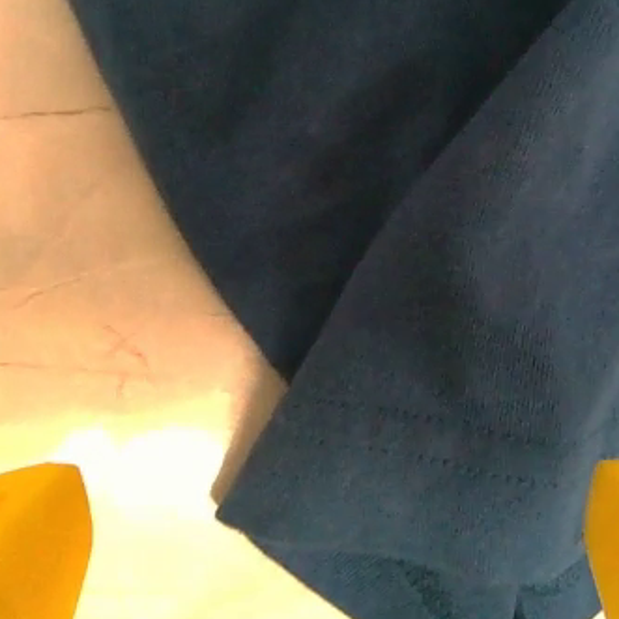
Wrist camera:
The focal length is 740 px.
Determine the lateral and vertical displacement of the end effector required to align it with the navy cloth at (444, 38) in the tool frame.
The gripper should go 1.8 cm to the right and 4.6 cm up.
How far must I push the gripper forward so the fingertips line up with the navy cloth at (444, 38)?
Something like 5.8 cm.
